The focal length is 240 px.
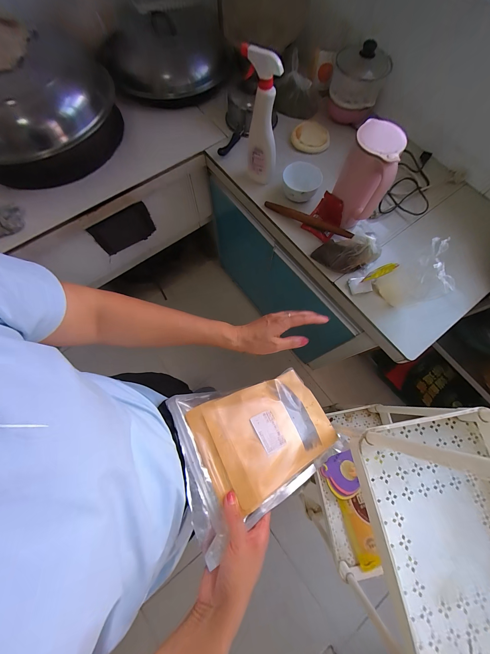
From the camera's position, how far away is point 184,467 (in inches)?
13.03

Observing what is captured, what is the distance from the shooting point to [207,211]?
3.370 feet

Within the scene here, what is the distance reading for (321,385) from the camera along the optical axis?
1317 millimetres

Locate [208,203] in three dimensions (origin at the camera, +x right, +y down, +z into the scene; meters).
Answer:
(-0.153, -0.519, 0.990)

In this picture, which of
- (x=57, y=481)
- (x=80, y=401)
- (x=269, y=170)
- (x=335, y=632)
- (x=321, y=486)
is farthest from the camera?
(x=335, y=632)

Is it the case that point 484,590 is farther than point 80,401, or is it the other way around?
point 484,590

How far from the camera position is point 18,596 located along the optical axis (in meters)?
0.128

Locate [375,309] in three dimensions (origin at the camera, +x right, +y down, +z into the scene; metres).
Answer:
(0.336, -0.045, 0.605)

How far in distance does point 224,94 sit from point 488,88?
1.106 meters

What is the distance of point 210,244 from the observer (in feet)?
4.314

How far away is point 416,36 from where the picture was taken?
2.379 ft

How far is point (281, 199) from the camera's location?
69.6cm

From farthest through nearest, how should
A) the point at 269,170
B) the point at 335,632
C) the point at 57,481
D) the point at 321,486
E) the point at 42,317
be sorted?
1. the point at 335,632
2. the point at 269,170
3. the point at 321,486
4. the point at 42,317
5. the point at 57,481

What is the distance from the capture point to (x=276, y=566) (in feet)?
4.276

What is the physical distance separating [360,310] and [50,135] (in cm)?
94.9

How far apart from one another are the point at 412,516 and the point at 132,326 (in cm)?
48.9

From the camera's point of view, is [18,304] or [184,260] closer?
[18,304]

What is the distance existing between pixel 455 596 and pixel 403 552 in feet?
0.269

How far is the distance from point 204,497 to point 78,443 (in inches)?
8.41

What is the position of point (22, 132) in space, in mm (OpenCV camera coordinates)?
(-586, -512, 620)

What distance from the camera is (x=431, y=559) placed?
0.331 metres

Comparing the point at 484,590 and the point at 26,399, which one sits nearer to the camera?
the point at 26,399

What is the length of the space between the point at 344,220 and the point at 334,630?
5.399ft
